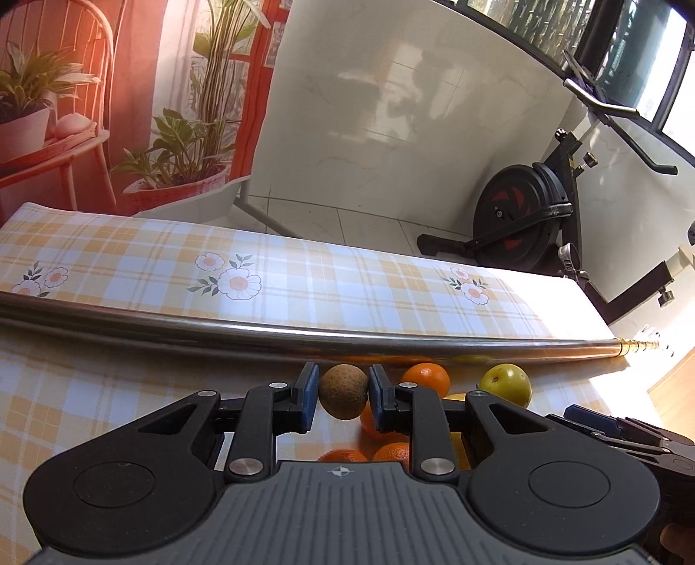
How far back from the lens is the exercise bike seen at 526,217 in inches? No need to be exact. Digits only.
40
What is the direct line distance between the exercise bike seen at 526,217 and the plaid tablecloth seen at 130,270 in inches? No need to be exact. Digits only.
47
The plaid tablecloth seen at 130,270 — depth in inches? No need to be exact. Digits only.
10
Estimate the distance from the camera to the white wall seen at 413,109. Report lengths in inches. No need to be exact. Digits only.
44
